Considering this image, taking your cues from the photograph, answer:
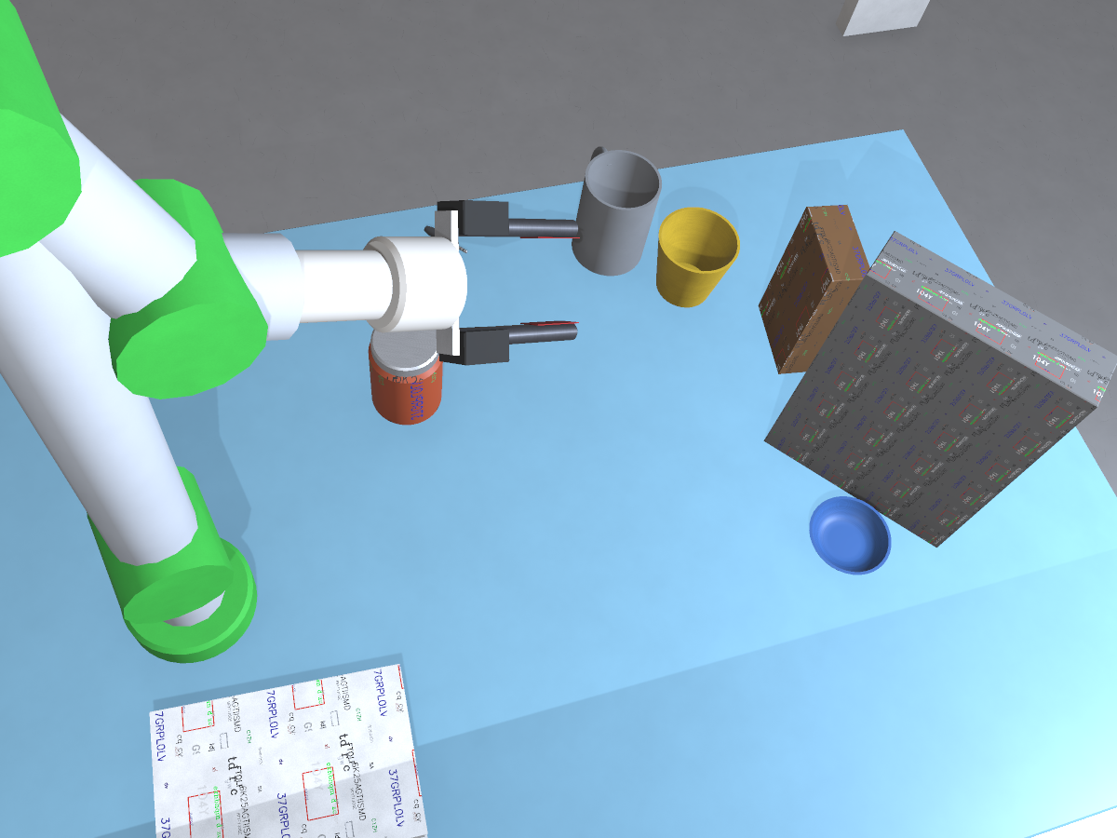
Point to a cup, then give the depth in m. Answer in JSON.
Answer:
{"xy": [695, 250], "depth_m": 1.202}

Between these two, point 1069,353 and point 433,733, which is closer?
point 1069,353

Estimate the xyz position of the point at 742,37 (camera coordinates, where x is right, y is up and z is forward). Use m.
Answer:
(0.399, 0.827, 2.315)

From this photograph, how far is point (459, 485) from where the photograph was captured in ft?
3.473

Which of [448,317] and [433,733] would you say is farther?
[433,733]

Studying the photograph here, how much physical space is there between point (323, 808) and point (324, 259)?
1.551 ft

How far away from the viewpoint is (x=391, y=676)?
3.068 feet

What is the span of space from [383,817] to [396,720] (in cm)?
7.9

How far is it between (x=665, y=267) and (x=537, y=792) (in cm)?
54.8

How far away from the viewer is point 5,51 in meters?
0.424

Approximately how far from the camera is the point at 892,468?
1.031 meters

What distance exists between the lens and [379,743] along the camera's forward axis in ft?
2.976

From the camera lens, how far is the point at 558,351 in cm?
114.7

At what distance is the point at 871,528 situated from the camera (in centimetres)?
107.7

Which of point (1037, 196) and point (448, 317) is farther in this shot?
point (1037, 196)

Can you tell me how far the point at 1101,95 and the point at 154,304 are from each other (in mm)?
2375

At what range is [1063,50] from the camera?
241.5 centimetres

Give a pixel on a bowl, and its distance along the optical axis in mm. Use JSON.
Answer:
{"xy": [850, 535], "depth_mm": 1077}

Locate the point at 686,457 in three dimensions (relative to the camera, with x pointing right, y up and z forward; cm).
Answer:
(13.2, -4.0, 110.3)
